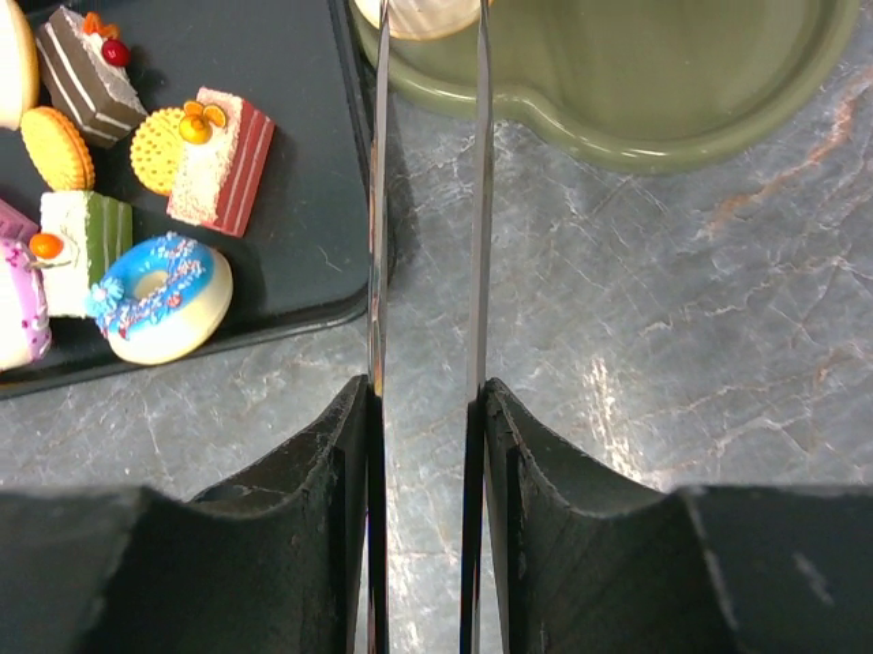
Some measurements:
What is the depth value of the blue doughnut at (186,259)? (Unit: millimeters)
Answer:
Depth: 258 millimeters.
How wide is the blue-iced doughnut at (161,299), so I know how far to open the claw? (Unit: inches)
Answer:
roughly 2.6 inches
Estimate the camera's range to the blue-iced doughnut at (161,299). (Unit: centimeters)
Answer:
Approximately 24.8 centimeters.
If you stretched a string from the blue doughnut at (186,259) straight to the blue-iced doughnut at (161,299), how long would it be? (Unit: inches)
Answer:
I get 0.9 inches.
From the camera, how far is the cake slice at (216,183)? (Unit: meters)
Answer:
I'd estimate 0.261 meters.
